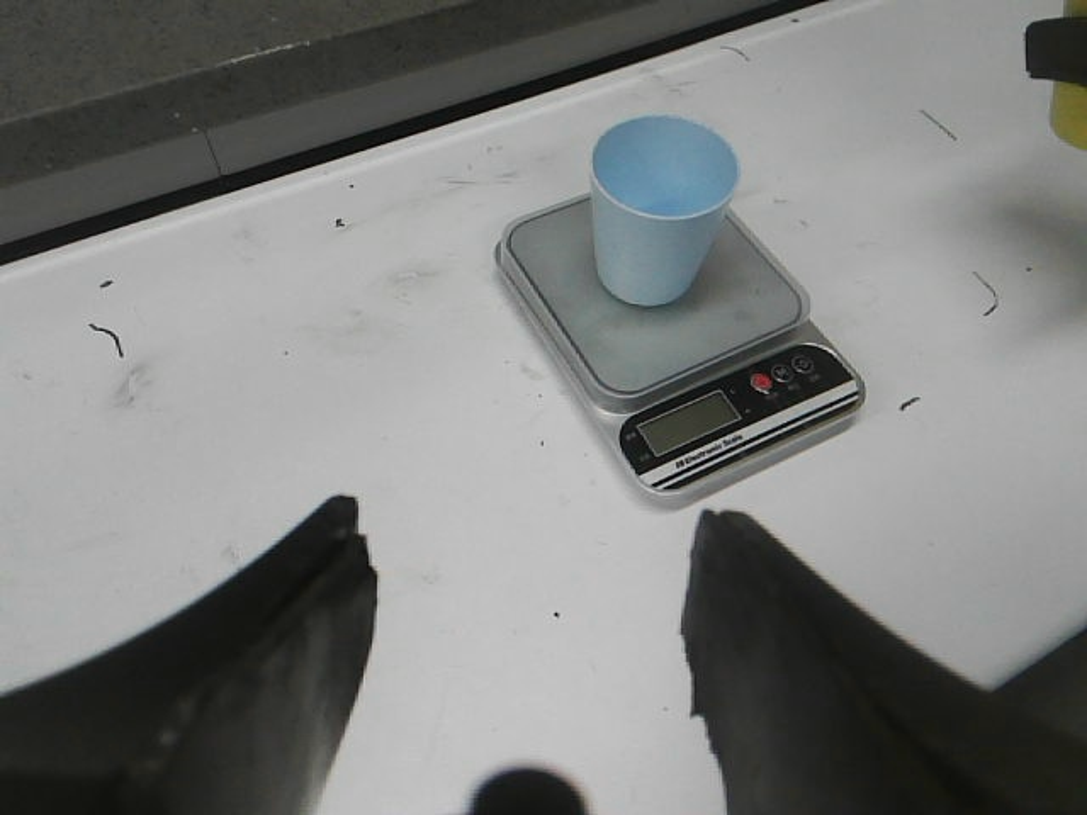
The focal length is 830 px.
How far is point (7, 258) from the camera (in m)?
0.531
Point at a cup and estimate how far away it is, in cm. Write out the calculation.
Pixel: (666, 174)
Edges: (664, 116), (664, 303)
Size in the image = 303 - 116 = 187 px
Actual size: about 9.9 cm
Depth = focal length * actual size / size in the image = 830 * 9.9 / 187 = 43.9 cm
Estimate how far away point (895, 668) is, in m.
0.078
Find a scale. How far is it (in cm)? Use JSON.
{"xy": [707, 386], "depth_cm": 45.7}
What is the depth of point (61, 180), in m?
0.513
